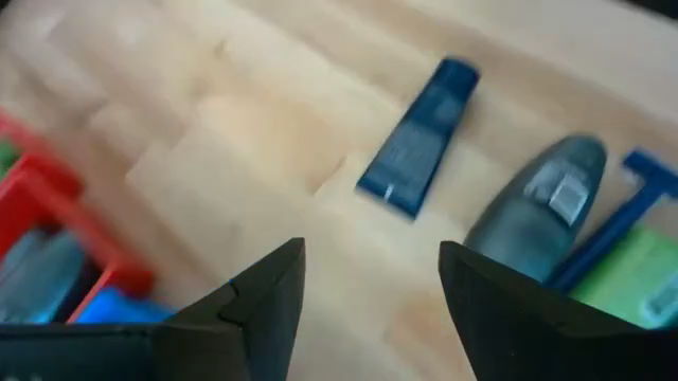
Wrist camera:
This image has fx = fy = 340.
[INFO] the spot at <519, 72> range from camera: 24.7 centimetres
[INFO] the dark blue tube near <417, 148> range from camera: 22.7 centimetres
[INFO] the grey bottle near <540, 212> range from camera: 19.0 centimetres
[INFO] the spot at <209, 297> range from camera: 6.7 centimetres
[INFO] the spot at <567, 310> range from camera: 6.3 centimetres
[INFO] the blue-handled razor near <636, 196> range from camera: 20.7 centimetres
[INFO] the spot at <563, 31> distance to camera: 24.8 centimetres
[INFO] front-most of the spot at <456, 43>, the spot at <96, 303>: the spot at <96, 303>
